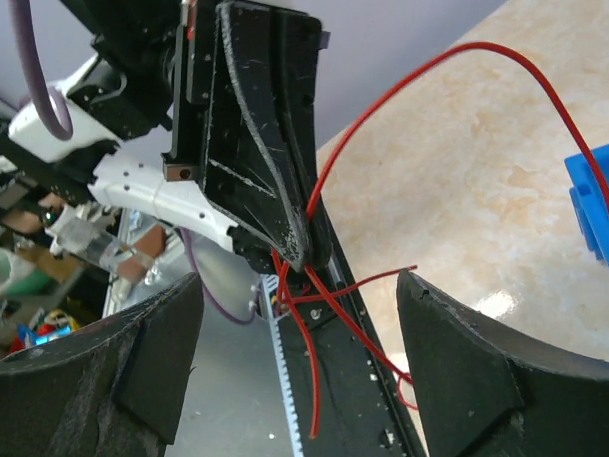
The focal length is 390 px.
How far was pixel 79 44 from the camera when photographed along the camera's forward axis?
2.018ft

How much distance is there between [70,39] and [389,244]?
58.1 cm

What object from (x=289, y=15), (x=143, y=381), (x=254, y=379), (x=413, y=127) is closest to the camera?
(x=143, y=381)

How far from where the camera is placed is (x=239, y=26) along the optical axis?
0.557 feet

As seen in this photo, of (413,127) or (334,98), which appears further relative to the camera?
(334,98)

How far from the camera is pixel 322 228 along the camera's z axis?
17.9 centimetres

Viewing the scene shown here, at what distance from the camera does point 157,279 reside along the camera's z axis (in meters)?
0.86

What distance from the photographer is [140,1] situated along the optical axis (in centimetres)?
22.3

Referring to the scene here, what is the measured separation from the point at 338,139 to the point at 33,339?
98.26 inches

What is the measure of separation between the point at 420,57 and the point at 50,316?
2.58 meters

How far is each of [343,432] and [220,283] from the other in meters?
0.37

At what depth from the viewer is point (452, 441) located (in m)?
0.09

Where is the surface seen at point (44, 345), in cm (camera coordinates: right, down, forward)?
(-5.4, 2.4, 8.2)

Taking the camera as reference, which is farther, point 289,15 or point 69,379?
point 289,15

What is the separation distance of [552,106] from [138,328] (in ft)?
1.83

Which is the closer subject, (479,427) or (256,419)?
(479,427)

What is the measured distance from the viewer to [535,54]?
21.51 inches

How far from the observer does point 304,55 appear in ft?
0.62

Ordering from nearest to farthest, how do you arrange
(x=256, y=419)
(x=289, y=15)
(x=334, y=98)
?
(x=289, y=15), (x=256, y=419), (x=334, y=98)

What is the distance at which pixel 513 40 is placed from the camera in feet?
1.93

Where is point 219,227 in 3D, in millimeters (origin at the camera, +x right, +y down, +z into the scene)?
(-105, -1, 488)

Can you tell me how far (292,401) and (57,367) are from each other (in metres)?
0.47

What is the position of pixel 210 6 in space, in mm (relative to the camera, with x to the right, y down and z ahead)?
(-42, -98, 173)
